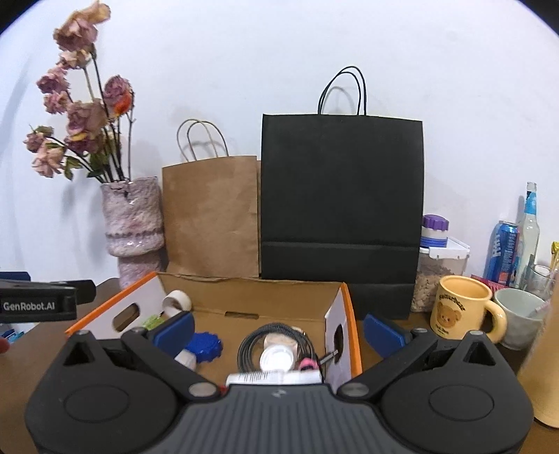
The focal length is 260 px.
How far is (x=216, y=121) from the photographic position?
1.540ft

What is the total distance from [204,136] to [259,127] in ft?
0.38

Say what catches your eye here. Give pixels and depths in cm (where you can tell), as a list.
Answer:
- tape (176, 302): 42.0 cm
- blue can (501, 251): 41.3 cm
- black paper bag (341, 196): 37.3 cm
- glass bottle (529, 231)
- yellow bear mug (461, 307): 30.6 cm
- cable (259, 341)

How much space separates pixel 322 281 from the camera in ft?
1.34

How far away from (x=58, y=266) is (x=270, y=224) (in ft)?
2.65

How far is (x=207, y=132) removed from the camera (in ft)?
1.57

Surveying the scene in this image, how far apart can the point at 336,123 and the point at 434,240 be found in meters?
0.24

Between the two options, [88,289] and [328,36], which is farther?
[328,36]

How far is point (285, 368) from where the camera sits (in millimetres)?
270

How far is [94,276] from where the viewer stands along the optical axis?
2.076 feet

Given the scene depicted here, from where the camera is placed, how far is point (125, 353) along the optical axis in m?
0.07

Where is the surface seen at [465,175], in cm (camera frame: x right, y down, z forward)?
(38.7, -16.2, 42.7)

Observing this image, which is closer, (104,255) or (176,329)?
(176,329)

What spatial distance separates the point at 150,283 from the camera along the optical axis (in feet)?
1.34

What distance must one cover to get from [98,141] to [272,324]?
0.42 m

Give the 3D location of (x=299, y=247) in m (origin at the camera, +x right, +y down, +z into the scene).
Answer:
(0.028, -0.008, 0.401)

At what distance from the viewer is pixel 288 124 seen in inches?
14.20

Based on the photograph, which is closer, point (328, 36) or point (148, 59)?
point (328, 36)
